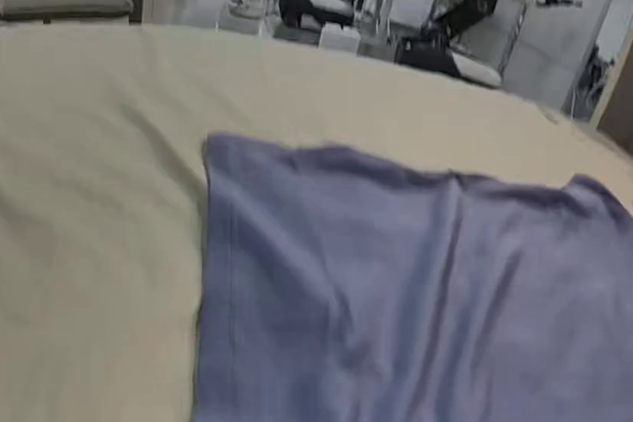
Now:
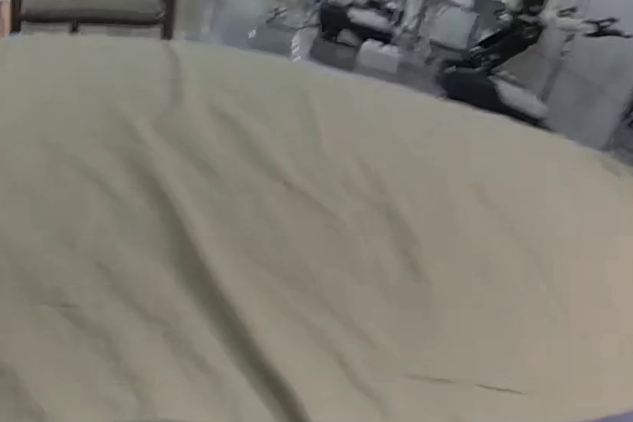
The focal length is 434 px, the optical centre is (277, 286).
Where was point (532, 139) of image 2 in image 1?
[477, 94]
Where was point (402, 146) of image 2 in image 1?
[341, 94]
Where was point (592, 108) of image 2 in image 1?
[547, 77]
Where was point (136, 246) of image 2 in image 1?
[131, 153]
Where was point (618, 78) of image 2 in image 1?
[571, 46]
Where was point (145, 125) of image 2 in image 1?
[129, 85]
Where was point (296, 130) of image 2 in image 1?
[250, 84]
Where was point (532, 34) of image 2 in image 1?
[486, 8]
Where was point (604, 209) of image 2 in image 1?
[530, 142]
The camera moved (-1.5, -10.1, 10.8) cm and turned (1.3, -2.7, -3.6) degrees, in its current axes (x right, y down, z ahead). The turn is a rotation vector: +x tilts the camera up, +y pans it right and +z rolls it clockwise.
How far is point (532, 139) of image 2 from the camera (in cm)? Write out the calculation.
Same point in image 1: (477, 94)
Lens distortion: too large to triangulate
Estimated depth ≈ 80.1 cm
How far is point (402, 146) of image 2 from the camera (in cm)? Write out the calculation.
Same point in image 1: (341, 94)
Lens distortion: too large to triangulate
Estimated depth ≈ 55.8 cm
